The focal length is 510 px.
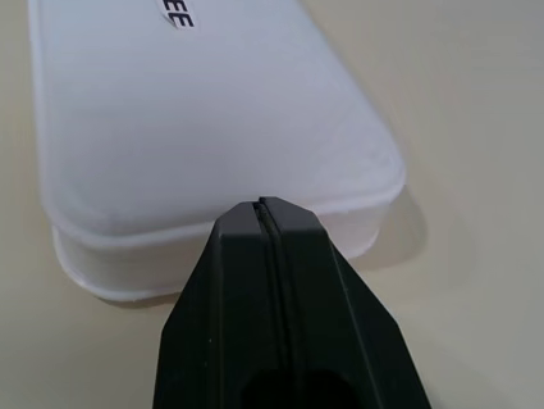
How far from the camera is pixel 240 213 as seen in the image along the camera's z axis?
8.5 cm

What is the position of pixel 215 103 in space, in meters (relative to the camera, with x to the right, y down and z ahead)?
(-0.013, -0.024, 0.116)

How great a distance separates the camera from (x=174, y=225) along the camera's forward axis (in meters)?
0.095

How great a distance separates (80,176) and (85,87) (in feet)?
0.089

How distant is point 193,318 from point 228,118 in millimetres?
58

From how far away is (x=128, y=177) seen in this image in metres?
0.098

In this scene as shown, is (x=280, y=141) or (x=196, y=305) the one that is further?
(x=280, y=141)

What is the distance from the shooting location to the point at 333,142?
11.7 cm

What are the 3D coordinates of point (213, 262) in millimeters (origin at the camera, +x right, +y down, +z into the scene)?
(-9, 8, 73)

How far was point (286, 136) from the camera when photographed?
11.4 centimetres

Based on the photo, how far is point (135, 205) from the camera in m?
0.094

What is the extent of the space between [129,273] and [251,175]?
0.032 metres

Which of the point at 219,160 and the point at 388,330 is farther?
the point at 219,160

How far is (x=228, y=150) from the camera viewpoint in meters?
0.107

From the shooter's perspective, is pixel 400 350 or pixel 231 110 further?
pixel 231 110

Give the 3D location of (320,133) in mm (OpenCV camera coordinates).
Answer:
(11, -16, 117)

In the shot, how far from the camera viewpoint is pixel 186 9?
0.459 feet

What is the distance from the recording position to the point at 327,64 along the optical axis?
0.137m

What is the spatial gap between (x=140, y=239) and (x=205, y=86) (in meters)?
0.044

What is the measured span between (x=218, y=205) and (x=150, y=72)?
0.044 meters
